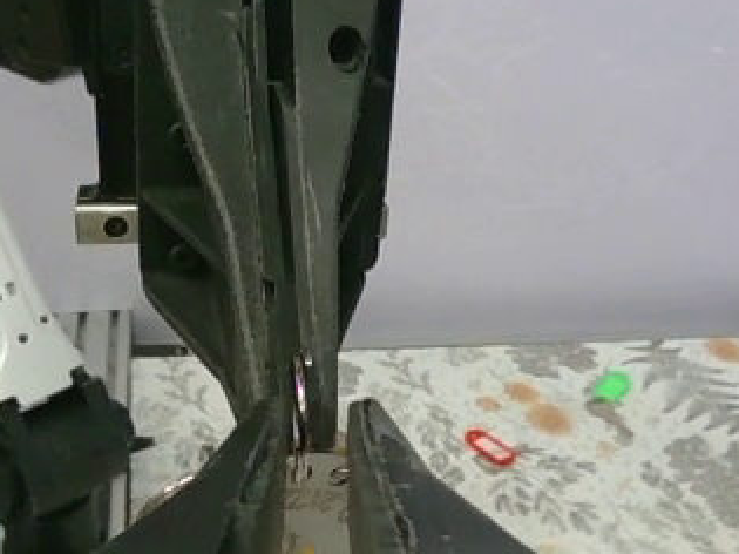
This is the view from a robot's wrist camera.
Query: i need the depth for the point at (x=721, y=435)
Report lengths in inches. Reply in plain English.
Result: I'd say 32.0 inches.
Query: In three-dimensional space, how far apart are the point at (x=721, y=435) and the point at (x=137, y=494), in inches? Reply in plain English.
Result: Looks like 19.7 inches.
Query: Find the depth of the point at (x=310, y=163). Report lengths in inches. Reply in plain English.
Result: Its depth is about 7.1 inches.
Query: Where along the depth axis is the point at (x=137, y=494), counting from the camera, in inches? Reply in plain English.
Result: 26.8 inches.
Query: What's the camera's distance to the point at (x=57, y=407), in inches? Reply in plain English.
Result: 21.0 inches or so.
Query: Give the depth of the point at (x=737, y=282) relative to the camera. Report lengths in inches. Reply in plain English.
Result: 39.7 inches from the camera.
